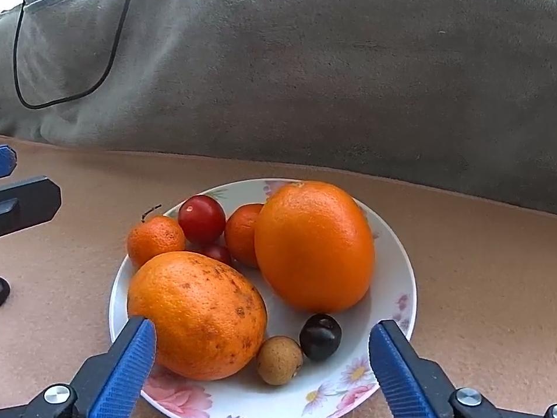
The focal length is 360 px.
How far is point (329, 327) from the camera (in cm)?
18.3
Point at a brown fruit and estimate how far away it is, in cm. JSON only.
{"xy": [206, 313], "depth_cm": 15.2}
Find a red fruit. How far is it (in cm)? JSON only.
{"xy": [200, 218], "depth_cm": 22.2}
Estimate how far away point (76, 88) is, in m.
0.311
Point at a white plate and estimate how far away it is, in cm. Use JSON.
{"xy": [239, 405], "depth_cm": 16.1}
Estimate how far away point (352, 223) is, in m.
0.174
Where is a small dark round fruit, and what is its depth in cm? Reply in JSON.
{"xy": [320, 336], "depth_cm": 18.0}
